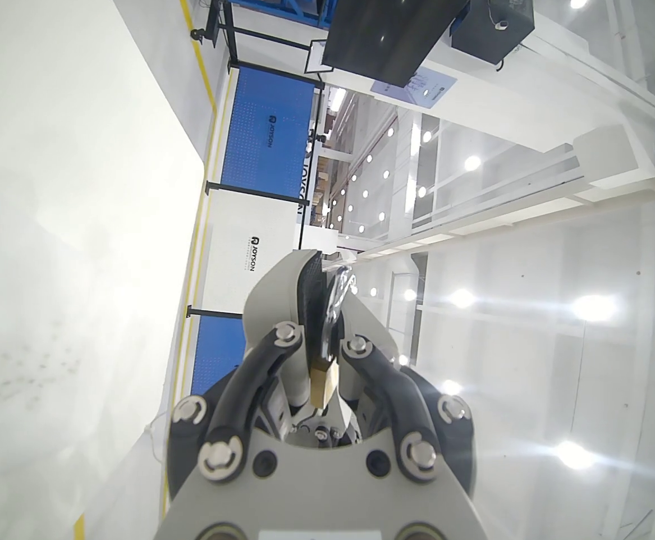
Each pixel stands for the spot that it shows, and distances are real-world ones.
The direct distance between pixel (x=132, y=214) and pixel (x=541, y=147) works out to 17.2 ft.
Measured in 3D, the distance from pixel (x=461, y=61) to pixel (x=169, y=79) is 9.4 ft.
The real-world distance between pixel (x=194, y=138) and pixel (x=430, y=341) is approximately 26.4 ft.
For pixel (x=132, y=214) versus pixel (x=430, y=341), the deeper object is pixel (x=430, y=341).
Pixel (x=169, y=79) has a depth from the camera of 5.9 ft.
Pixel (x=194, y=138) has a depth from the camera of 8.1 ft.
